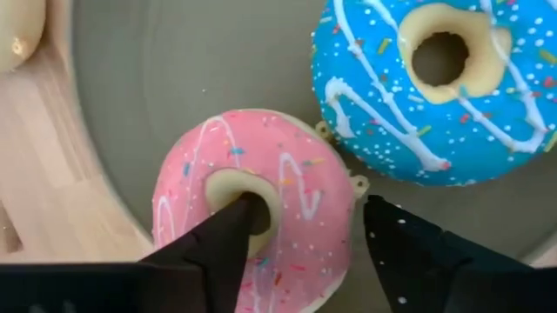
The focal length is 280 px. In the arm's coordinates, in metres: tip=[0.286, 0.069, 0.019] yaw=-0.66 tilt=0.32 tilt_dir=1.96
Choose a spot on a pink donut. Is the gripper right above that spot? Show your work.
Pink donut: at (300, 230)
Where the gripper would land: (307, 206)
Gap right in the picture: about 0.001 m
Gap up in the picture: about -0.002 m
Picture right, in the arm's axes = (cos(yaw), sin(yaw)) = (cos(-0.66), sin(-0.66)) = (0.790, -0.613)
Picture up, in the arm's axes = (-sin(yaw), cos(yaw)) = (0.613, 0.790)
Move = gap right * picture right + gap up * picture up = 0.001 * (0.790, -0.613) + (-0.002) * (0.613, 0.790) = (0.000, -0.002) m
New position = tip + move = (0.286, 0.069) + (0.000, -0.002) = (0.286, 0.067) m
Length of the move = sqrt(0.000^2 + (-0.002)^2) = 0.002 m
Lined up (within 0.02 m)? 0.002 < 0.02, so yes
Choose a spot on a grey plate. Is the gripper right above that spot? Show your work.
Grey plate: at (165, 78)
Where the gripper would land: (307, 206)
Gap right in the picture: about -0.076 m
Gap up in the picture: about 0.050 m
Picture right, in the arm's axes = (cos(yaw), sin(yaw)) = (cos(-0.66), sin(-0.66)) = (0.790, -0.613)
Picture up, in the arm's axes = (-sin(yaw), cos(yaw)) = (0.613, 0.790)
Move = gap right * picture right + gap up * picture up = -0.076 * (0.790, -0.613) + 0.050 * (0.613, 0.790) = (-0.029, 0.086) m
New position = tip + move = (0.286, 0.069) + (-0.029, 0.086) = (0.257, 0.155) m
Length of the move = sqrt((-0.029)^2 + 0.086^2) = 0.091 m
Lined up (within 0.02 m)? 0.091 >= 0.02, so no
